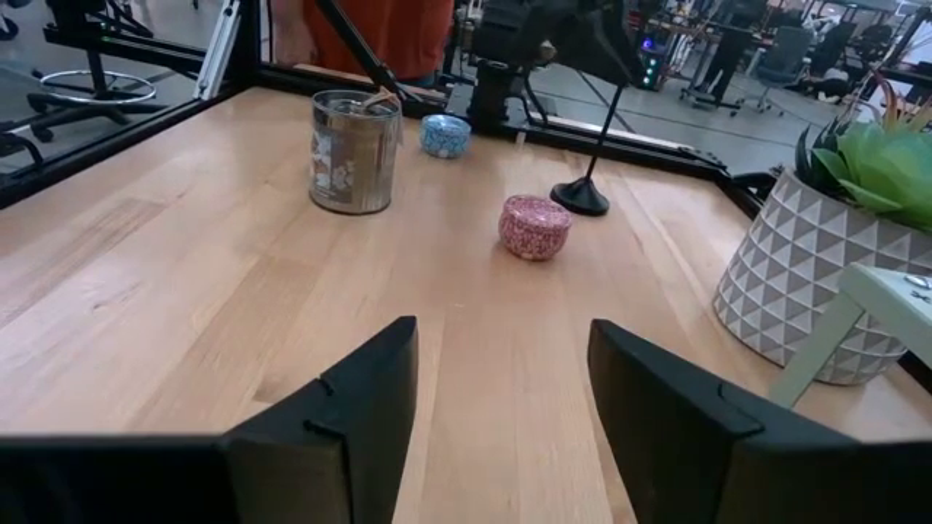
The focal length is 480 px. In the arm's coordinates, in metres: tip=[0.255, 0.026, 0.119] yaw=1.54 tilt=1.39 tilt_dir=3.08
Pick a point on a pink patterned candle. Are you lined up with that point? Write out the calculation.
Pink patterned candle: at (535, 223)
Spot straight below the gripper: below the image
Gap right in the image ≈ 0.068 m
Gap up in the image ≈ 0.276 m
Image right, in the arm's axes = (cos(yaw), sin(yaw)) = (cos(1.54), sin(1.54)) = (0.031, 1.000)
Image up, in the arm's axes = (-sin(yaw), cos(yaw)) = (-1.000, 0.031)
Move = gap right × image right + gap up × image up = 0.068 × (0.031, 1.000) + 0.276 × (-1.000, 0.031) = (-0.274, 0.077) m
New position = tip + move = (0.255, 0.026) + (-0.274, 0.077) = (-0.019, 0.103) m
Length of the move = √((-0.274)² + 0.077²) = 0.285 m
Lined up (within 0.02 m)? 0.285 ≥ 0.02, so no
